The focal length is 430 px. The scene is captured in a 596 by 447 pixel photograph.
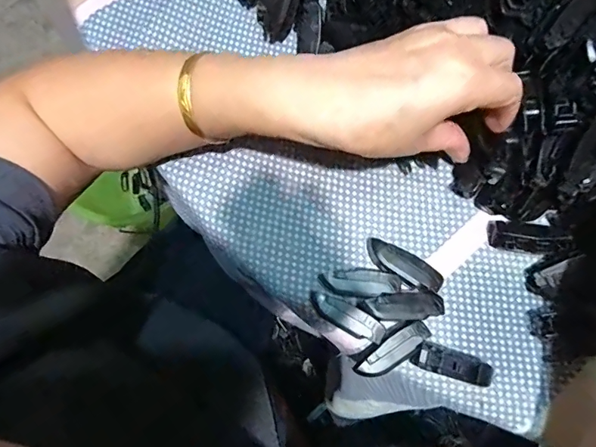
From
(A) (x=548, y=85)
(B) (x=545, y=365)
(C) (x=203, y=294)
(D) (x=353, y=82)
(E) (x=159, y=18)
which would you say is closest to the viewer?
(D) (x=353, y=82)

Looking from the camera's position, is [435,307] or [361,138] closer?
[361,138]

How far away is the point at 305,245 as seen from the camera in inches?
12.27

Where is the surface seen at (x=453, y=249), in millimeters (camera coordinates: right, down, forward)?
(113, 19, 313)

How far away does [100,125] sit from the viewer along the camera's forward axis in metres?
0.278

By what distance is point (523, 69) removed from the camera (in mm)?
279

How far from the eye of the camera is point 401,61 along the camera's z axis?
214 mm

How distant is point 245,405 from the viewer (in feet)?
1.451

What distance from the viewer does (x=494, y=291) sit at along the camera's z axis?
0.307m

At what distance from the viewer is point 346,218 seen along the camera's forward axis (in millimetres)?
318

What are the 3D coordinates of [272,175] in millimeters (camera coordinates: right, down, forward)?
(-19, -36, 321)

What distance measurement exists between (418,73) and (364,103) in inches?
1.17

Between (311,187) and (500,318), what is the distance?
6.43 inches

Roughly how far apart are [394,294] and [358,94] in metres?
0.138

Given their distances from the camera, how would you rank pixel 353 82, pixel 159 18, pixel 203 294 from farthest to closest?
1. pixel 203 294
2. pixel 159 18
3. pixel 353 82

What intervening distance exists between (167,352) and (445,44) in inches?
15.32

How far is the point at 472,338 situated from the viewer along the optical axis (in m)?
0.302

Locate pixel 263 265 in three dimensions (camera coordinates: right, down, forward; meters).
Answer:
(-0.025, 0.030, 0.310)

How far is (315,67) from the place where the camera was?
0.221 m

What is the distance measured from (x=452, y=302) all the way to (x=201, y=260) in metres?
0.435

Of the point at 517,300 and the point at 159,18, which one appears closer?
the point at 517,300

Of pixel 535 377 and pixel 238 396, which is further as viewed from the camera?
pixel 238 396

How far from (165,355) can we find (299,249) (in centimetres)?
22.9
